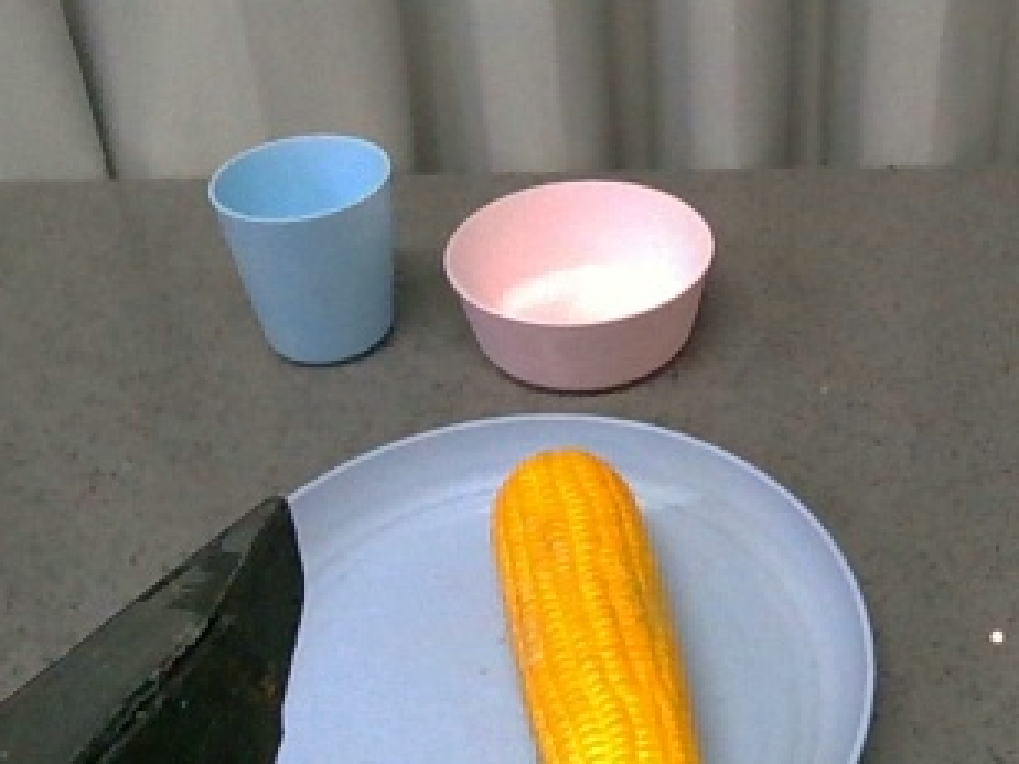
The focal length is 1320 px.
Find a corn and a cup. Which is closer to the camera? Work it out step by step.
Corn: at (593, 643), depth ≈ 38.3 cm
Cup: at (292, 256), depth ≈ 54.9 cm
Compare the depths: 38.3 < 54.9
Closer: corn
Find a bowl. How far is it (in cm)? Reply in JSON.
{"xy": [580, 272], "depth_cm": 63.9}
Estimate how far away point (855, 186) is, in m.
0.729
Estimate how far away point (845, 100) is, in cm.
75.8
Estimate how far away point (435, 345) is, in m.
0.599
